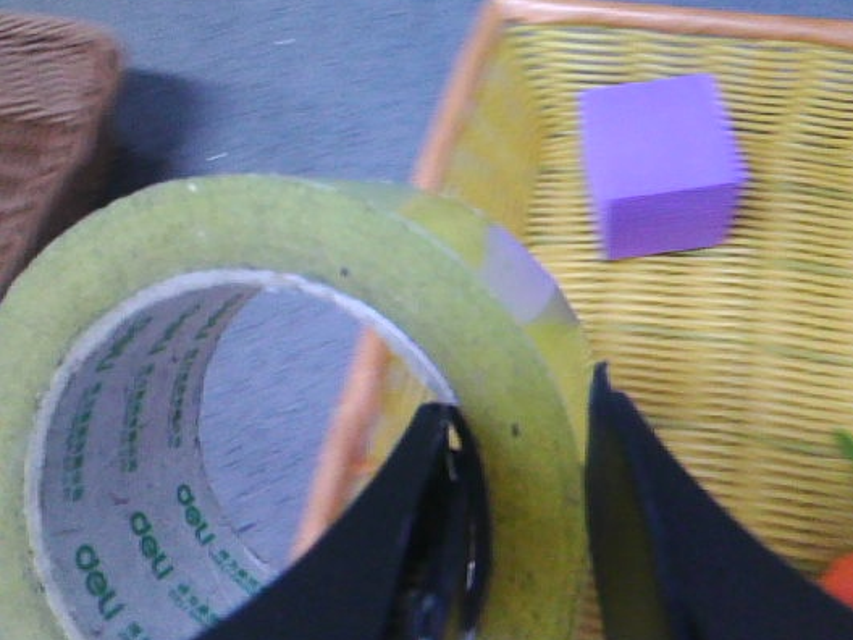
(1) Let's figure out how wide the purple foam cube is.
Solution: 2.6 in
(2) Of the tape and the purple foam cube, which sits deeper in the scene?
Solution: the purple foam cube
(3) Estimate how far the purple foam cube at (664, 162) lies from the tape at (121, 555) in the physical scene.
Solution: 10.5 in
